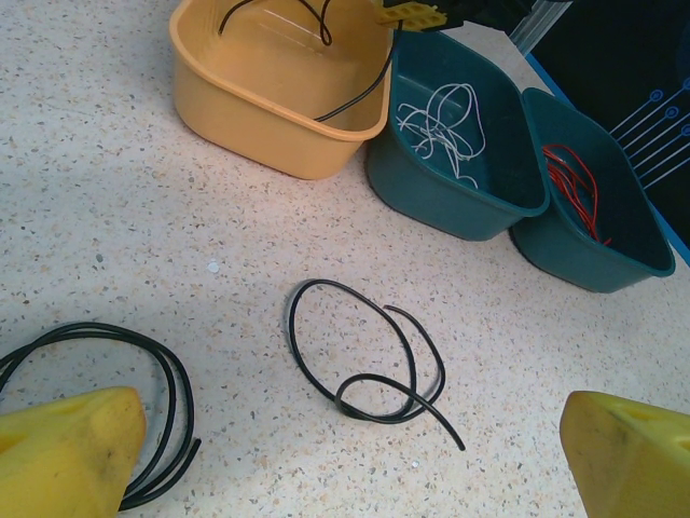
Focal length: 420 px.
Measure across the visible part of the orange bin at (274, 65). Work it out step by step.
Real size ≈ 16.4 cm
Edges: (175, 89), (388, 89)
Size in the image = 388 - 175 = 213 px
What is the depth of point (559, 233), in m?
0.374
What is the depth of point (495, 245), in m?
0.409
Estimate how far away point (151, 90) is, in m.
0.322
